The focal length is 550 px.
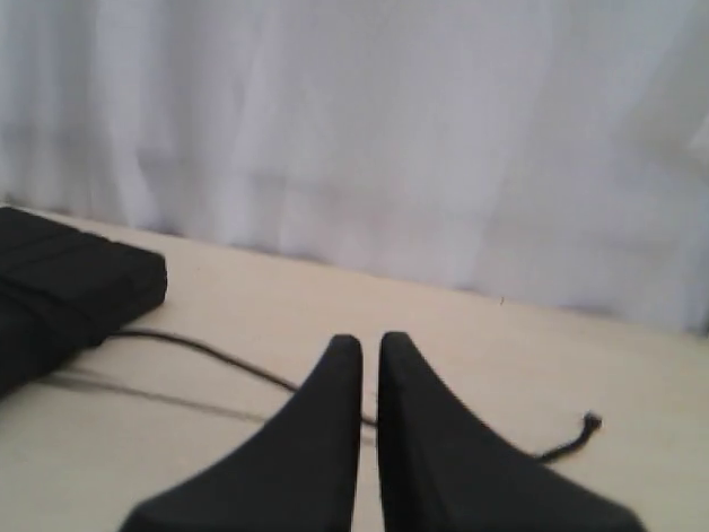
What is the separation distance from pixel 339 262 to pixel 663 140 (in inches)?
16.34

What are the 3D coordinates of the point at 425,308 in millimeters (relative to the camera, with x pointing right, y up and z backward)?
(86, -52, -678)

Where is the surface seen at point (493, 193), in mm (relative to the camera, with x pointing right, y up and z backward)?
(173, 90, -689)

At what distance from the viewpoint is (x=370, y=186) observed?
27.67 inches

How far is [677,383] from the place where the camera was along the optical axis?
2.001ft

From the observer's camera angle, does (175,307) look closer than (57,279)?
No

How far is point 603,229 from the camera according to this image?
0.695 m

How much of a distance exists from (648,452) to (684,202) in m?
0.331

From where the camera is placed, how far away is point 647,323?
0.744m

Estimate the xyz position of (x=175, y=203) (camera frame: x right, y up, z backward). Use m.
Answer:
(-0.240, 0.083, -0.745)

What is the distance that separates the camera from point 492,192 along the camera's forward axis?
0.688m

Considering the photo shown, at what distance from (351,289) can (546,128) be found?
0.989 ft

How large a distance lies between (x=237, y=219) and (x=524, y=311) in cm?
39.5

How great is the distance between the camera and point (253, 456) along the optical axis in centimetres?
6.9

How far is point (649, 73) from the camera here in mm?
612

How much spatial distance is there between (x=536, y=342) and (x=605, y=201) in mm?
195

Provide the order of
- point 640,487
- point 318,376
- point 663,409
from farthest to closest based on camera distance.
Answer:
point 663,409 > point 640,487 > point 318,376

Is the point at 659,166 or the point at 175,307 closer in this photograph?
the point at 175,307

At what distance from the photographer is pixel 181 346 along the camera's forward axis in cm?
52.1

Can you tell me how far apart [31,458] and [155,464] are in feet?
0.259

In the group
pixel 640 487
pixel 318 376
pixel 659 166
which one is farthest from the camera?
pixel 659 166

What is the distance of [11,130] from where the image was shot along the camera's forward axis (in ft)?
2.386

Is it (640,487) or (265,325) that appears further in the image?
(265,325)
